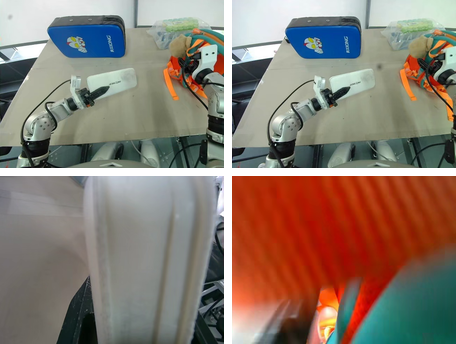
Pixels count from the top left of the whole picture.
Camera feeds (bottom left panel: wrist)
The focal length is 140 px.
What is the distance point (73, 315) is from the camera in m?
0.062

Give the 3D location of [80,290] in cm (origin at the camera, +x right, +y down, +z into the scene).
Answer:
(-1.7, 1.6, 7.2)

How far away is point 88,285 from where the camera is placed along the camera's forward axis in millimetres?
74

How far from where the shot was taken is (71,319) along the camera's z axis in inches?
2.40

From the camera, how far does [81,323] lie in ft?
0.195

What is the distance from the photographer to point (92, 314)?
0.206 feet

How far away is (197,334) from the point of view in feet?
0.208

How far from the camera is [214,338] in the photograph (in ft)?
0.199

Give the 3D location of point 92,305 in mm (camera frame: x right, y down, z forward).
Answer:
(-9, 21, 65)

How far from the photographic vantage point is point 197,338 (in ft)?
0.203
